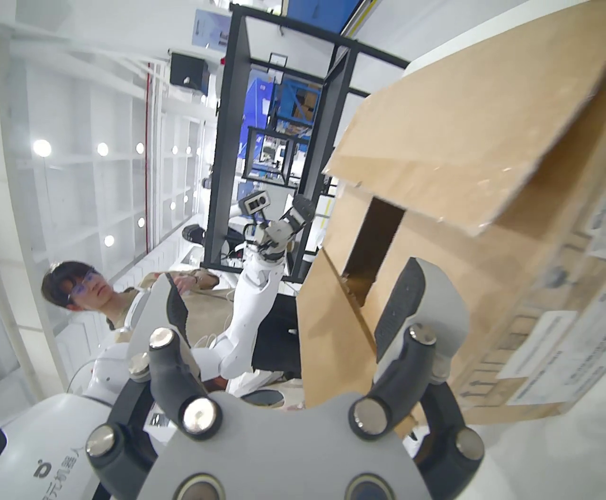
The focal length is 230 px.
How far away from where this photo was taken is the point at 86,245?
371.2 centimetres

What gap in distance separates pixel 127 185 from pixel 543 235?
5590 mm

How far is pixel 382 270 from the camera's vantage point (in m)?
0.217

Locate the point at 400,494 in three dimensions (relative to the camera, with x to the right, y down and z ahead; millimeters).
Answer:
(21, 50, 43)

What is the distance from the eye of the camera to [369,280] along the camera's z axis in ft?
1.015

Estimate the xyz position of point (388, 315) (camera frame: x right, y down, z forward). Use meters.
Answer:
(0.037, 0.028, 0.091)

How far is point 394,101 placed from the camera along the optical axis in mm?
227

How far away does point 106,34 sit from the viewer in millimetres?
2254

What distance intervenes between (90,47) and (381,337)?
3.943 meters

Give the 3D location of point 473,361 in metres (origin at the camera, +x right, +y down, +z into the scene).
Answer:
(0.096, 0.063, 0.118)

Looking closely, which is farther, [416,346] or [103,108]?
[103,108]

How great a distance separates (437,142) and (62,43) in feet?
13.304

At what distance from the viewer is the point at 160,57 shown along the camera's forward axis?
8.176 feet

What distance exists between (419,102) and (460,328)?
18.8 centimetres

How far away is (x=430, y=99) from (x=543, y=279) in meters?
0.147

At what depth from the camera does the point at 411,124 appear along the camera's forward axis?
181 mm

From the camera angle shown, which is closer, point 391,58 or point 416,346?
point 416,346

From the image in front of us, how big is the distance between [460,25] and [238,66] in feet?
4.154

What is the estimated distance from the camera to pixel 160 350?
0.241 feet

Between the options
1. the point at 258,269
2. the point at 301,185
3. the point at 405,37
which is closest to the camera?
the point at 258,269

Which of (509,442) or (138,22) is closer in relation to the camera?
(509,442)

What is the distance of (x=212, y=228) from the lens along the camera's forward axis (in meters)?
0.775

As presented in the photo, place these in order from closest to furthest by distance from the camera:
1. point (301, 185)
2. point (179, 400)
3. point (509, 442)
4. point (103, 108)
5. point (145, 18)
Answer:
point (179, 400) < point (509, 442) < point (301, 185) < point (145, 18) < point (103, 108)
